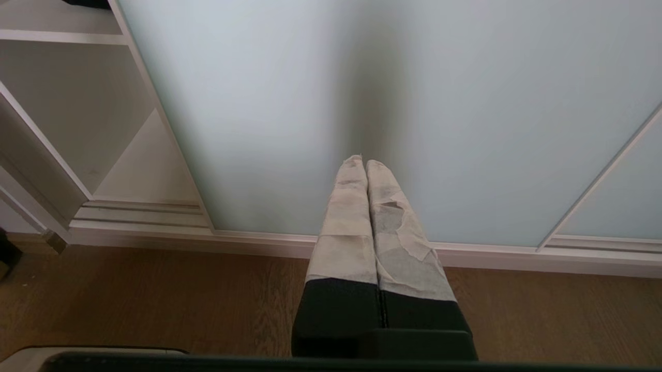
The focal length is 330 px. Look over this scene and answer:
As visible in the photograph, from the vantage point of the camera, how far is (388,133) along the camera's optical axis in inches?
23.43

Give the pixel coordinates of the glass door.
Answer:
[362,77]

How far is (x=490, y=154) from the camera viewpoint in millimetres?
631

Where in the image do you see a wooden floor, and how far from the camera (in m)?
[154, 300], 0.798 m

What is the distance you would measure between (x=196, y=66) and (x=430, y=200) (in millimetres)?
521

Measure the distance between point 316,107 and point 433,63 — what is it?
7.62 inches

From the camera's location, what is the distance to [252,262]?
0.873 meters

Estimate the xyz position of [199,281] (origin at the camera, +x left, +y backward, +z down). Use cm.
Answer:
(33.0, -83.4, 23.6)

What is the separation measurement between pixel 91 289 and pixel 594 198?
1.161 meters

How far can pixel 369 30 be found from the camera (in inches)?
18.45

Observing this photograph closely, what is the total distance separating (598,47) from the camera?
1.542ft

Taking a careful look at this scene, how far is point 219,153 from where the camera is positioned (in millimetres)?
649

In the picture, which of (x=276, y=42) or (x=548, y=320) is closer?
(x=276, y=42)

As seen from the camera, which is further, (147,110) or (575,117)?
(147,110)

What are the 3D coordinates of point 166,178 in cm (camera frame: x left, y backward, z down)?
(47.1, -95.5, -2.1)

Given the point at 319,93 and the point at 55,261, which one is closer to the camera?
the point at 319,93

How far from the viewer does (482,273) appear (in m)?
0.883

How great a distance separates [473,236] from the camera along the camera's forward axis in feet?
2.695

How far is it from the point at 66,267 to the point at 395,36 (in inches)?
37.36
